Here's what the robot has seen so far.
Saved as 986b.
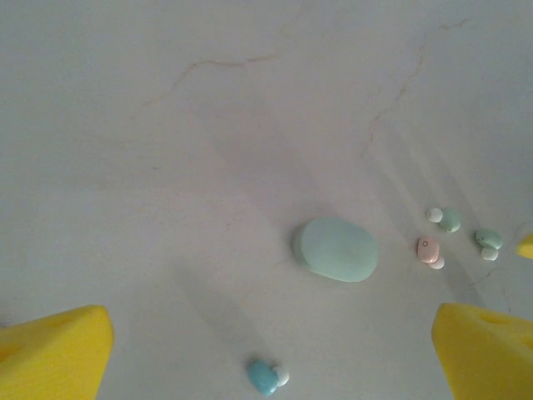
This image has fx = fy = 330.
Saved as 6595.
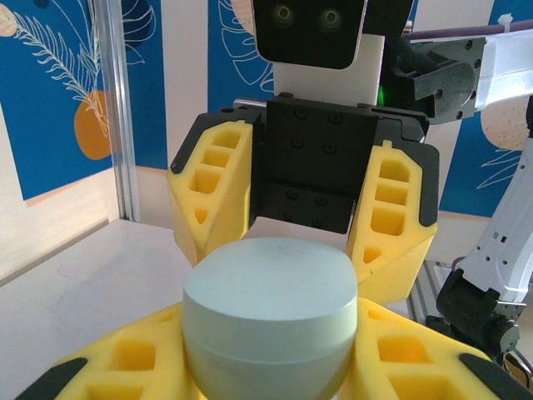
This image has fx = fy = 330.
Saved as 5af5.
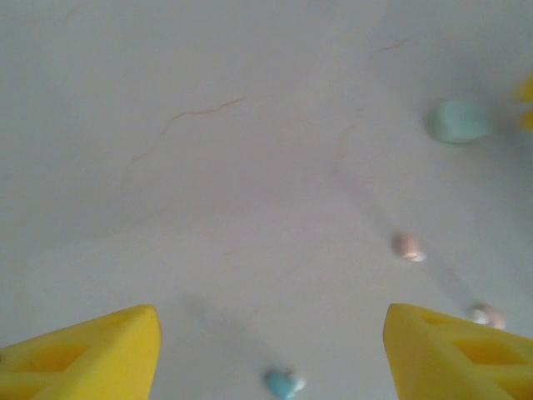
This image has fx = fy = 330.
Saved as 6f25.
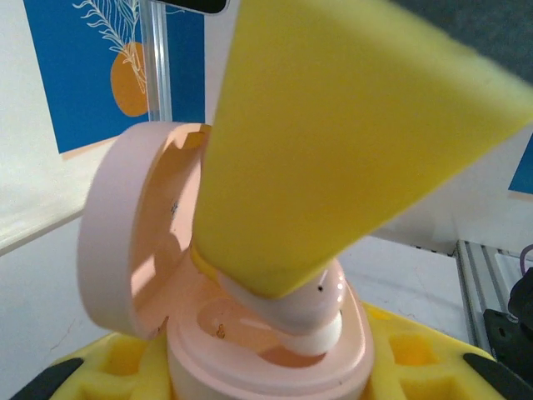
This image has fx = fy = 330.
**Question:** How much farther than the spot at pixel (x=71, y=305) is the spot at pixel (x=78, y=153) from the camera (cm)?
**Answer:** 20.0 centimetres

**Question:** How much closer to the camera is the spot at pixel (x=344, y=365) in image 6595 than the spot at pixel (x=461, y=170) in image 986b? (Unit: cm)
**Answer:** 23.1 centimetres

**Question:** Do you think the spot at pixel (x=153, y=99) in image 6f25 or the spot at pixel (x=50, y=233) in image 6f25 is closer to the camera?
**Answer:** the spot at pixel (x=50, y=233) in image 6f25

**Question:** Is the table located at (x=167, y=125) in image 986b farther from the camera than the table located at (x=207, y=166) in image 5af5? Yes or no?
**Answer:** no

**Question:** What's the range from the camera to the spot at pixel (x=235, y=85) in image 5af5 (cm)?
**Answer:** 31.4 centimetres

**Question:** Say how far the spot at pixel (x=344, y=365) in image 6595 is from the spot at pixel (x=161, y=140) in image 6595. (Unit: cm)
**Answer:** 83.3 centimetres

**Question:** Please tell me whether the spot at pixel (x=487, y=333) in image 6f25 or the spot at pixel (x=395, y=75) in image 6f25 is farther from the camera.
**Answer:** the spot at pixel (x=487, y=333) in image 6f25

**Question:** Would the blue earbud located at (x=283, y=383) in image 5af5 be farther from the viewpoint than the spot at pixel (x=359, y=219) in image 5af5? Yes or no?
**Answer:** no

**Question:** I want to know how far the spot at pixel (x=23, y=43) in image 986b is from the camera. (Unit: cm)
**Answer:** 23.0 centimetres

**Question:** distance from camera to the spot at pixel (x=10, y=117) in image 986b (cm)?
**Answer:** 21.8 centimetres

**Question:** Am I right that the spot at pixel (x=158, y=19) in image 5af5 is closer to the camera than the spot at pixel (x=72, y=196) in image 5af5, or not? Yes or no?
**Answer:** no

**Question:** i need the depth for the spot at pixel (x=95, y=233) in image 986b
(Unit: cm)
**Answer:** 21.5 centimetres

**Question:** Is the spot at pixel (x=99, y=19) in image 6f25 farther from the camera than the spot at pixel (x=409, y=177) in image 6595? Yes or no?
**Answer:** yes

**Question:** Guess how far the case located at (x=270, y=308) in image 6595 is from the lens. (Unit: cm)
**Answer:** 6.1 centimetres

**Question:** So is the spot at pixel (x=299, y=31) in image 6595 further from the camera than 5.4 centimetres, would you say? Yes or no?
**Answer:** yes

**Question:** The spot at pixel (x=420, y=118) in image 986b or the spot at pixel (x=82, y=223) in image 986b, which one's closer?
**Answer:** the spot at pixel (x=82, y=223) in image 986b

